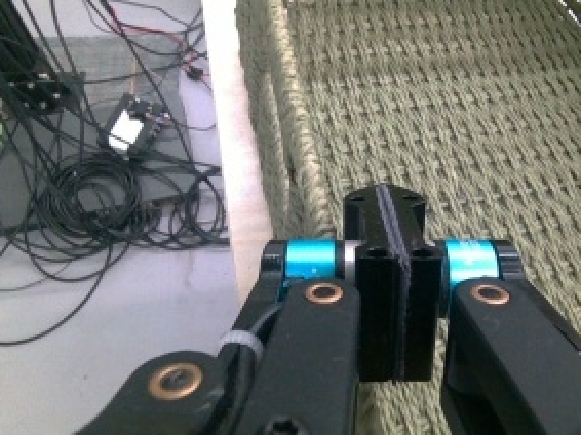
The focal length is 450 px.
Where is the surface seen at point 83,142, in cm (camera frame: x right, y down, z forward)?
(-43.4, -15.9, 99.0)

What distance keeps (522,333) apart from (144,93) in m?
1.214

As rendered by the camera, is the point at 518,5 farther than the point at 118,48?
No

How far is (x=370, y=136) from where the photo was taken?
0.256 metres

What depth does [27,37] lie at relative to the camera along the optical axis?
101.0 cm

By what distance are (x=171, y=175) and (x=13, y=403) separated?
51.2 cm

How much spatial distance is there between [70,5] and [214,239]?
892mm

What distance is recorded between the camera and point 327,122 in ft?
0.862

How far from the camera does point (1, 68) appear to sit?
98.8cm

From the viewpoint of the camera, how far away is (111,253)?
969 mm

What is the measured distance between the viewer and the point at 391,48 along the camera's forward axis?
29.3 centimetres

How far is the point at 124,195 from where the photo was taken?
97.9 centimetres

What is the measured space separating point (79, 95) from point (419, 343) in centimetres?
120.8

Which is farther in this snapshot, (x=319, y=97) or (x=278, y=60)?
(x=319, y=97)

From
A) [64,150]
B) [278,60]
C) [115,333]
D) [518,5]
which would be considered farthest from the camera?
[64,150]

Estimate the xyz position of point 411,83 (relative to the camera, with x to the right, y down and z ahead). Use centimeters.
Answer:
(7.8, -8.6, 27.8)

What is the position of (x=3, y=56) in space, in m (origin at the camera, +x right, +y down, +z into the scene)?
(-0.584, -0.331, 0.974)

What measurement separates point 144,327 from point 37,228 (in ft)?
1.021

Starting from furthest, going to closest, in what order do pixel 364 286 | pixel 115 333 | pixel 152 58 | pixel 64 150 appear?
pixel 152 58 > pixel 64 150 > pixel 115 333 > pixel 364 286

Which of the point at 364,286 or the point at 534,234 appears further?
the point at 534,234

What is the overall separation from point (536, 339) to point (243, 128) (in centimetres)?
25.0

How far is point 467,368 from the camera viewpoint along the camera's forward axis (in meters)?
0.073

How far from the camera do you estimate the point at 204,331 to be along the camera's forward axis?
2.943 ft
